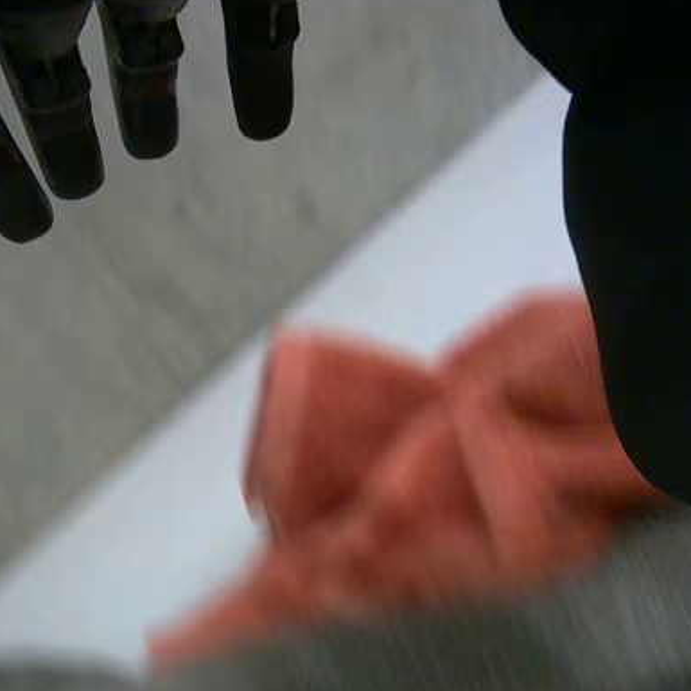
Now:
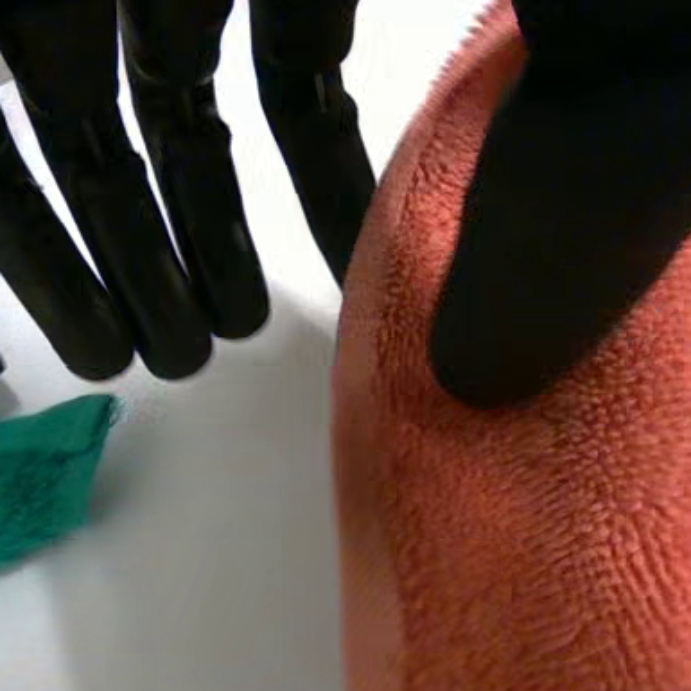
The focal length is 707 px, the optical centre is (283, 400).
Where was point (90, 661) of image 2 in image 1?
out of view
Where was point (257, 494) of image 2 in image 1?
out of view
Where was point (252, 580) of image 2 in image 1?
out of view
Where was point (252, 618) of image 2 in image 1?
out of view
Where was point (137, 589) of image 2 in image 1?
out of view
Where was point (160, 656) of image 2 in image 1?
out of view
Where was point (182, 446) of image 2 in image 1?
out of view
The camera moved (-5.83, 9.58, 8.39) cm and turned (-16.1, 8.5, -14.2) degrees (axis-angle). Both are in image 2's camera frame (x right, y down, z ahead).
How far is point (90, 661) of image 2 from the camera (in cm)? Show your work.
Match in image 1: out of view, so can't triangulate
Estimated depth: about 13.6 cm
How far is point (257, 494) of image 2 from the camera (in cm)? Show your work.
Match in image 1: out of view, so can't triangulate
Estimated depth: about 15.1 cm
